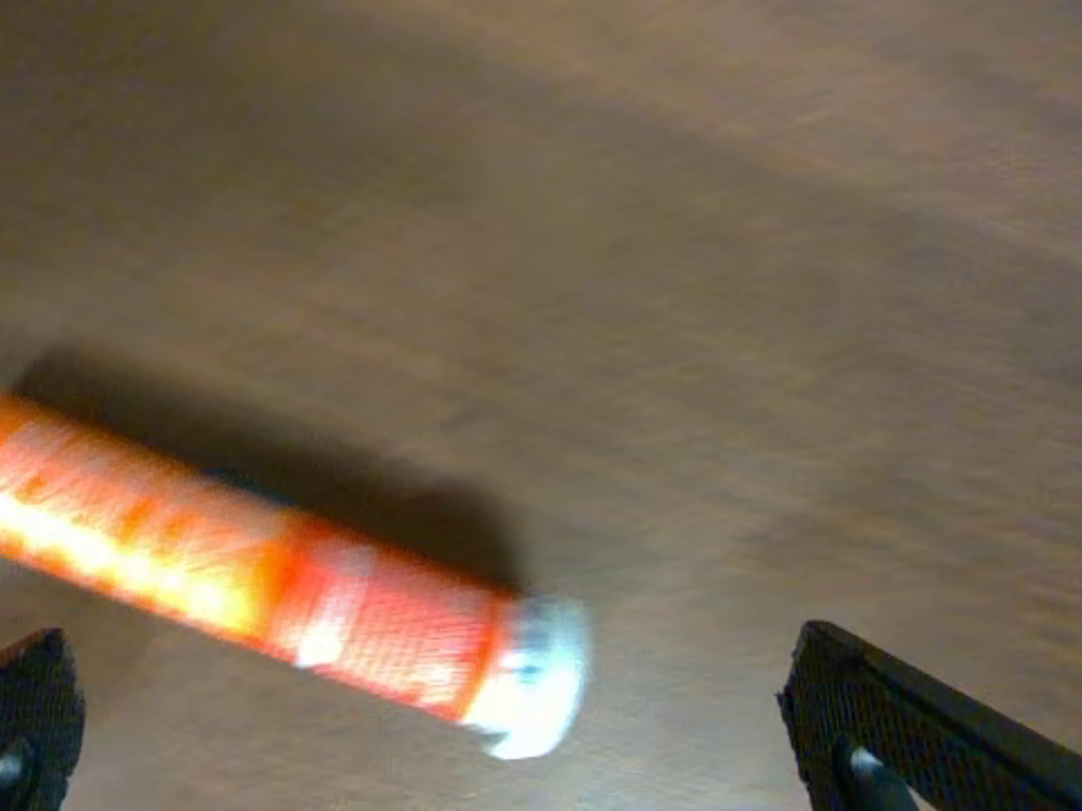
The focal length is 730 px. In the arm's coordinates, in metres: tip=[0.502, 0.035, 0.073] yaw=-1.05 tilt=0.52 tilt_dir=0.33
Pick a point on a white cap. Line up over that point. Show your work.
White cap: pixel (526, 701)
Going straight down, the gripper lands at: (408, 590)
Gap right in the image: about 0.025 m
Gap up in the image: about -0.023 m
Image right, in the arm's axes = (cos(yaw), sin(yaw)) = (cos(-1.05), sin(-1.05)) = (0.498, -0.867)
Image up, in the arm's axes = (-sin(yaw), cos(yaw)) = (0.867, 0.498)
Move = gap right * image right + gap up * image up = 0.025 * (0.498, -0.867) + (-0.023) * (0.867, 0.498) = (-0.007, -0.033) m
Goal = tip + move = (0.502, 0.035) + (-0.007, -0.033) = (0.495, 0.002) m
Length of the move = sqrt((-0.007)^2 + (-0.033)^2) = 0.034 m
Lined up before the move (within 0.02 m)? 0.034 >= 0.02, so no
